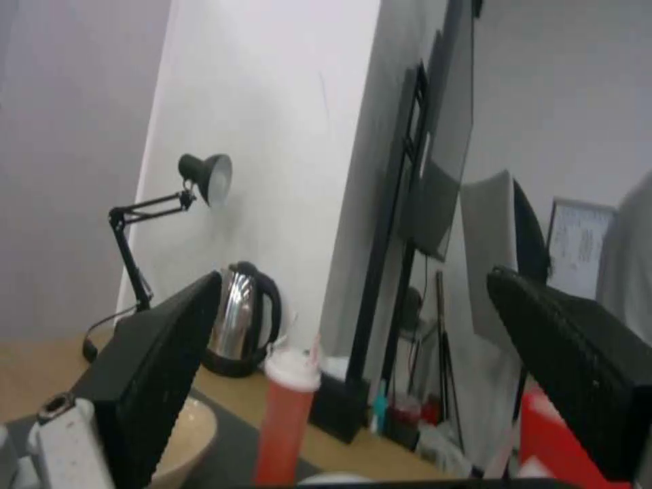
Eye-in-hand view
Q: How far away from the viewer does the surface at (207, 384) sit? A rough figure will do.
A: Approximately 84 cm.
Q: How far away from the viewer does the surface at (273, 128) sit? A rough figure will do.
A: Approximately 105 cm.
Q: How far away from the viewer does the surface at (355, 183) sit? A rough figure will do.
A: Approximately 99 cm.
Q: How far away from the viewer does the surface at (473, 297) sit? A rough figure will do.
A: Approximately 196 cm.
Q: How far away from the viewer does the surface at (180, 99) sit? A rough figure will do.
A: Approximately 122 cm.
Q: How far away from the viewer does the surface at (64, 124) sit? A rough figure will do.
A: Approximately 110 cm.
